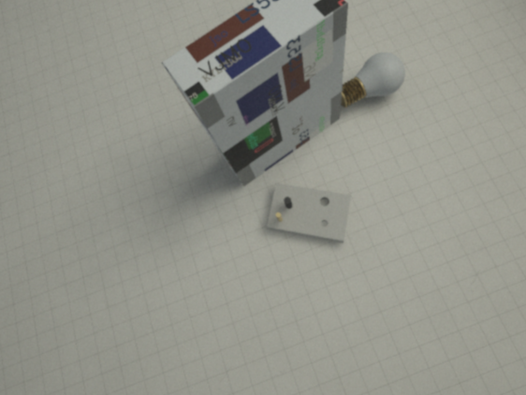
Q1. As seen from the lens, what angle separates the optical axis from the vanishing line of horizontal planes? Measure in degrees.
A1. Roughly 73 deg

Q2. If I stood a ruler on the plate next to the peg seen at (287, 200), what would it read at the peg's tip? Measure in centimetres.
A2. Roughly 2.2cm

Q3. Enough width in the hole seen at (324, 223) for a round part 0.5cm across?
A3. Yep

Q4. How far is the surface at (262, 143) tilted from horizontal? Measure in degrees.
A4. Roughly 90 deg

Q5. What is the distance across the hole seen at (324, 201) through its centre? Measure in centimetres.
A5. Roughly 1.0cm

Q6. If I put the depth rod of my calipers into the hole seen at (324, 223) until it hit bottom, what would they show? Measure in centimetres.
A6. Roughly 0.4cm

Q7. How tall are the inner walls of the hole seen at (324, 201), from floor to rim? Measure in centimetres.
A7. Roughly 0.7cm

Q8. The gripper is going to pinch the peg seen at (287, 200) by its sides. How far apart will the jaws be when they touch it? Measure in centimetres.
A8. Roughly 0.7cm

